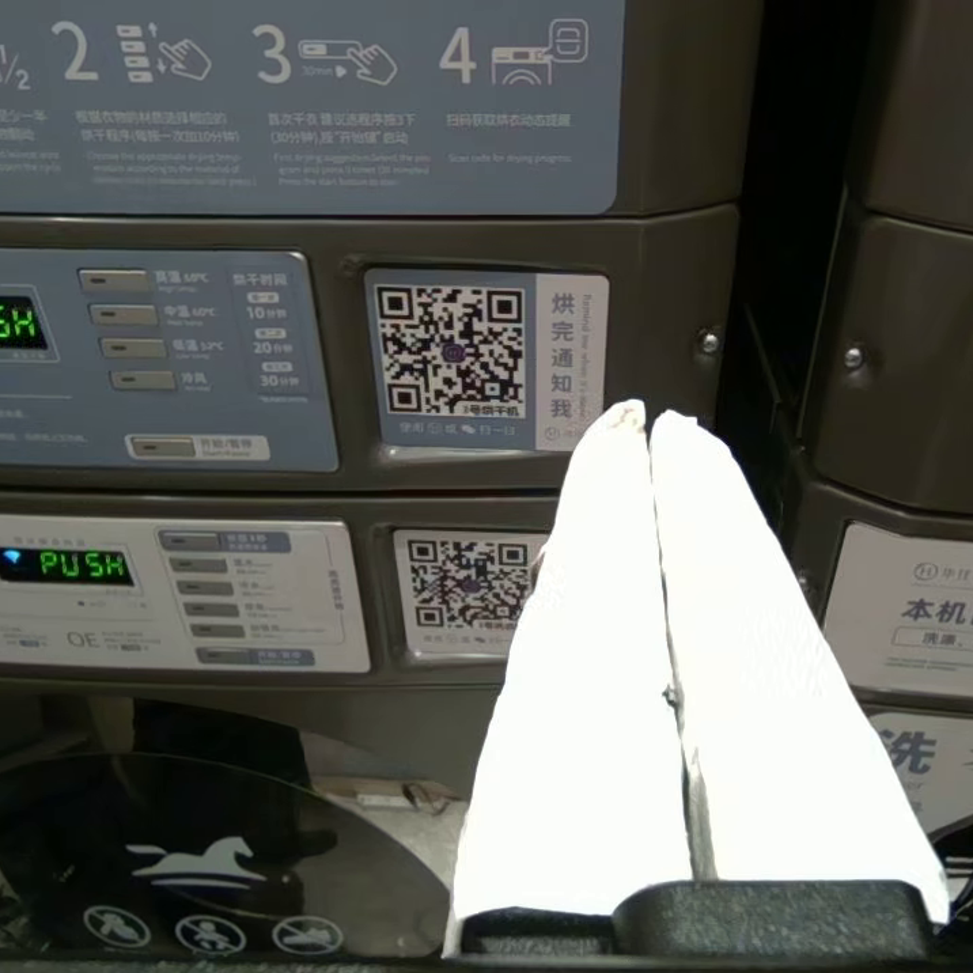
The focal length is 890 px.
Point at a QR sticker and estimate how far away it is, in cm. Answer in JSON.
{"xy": [453, 328], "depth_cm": 37.7}
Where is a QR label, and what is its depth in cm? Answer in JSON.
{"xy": [460, 565], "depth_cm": 45.7}
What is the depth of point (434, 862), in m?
0.626
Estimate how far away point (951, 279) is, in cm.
35.8
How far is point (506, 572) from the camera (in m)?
0.460
